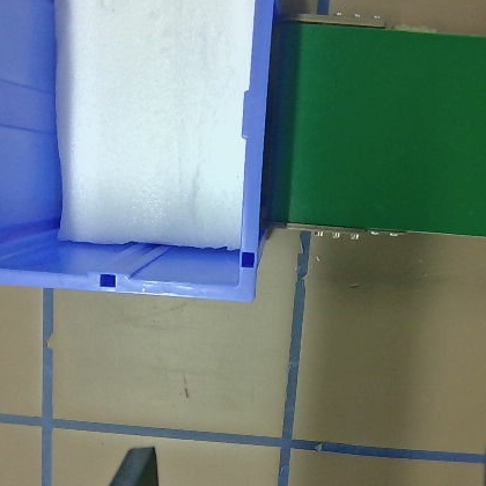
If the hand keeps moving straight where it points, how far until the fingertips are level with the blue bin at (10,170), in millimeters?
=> about 248 mm
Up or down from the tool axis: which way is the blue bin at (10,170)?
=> up
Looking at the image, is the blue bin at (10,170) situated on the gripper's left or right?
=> left
